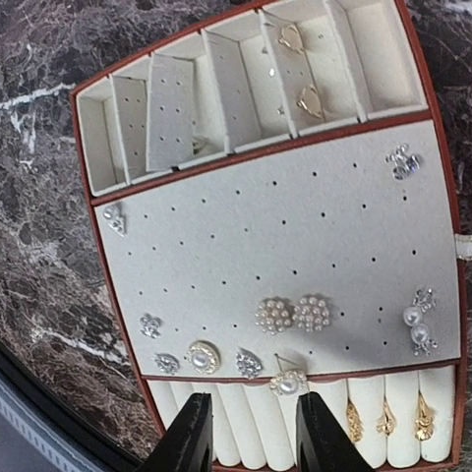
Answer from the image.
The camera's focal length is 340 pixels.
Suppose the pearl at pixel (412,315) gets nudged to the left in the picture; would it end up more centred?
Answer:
yes
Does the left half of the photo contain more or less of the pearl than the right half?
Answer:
less
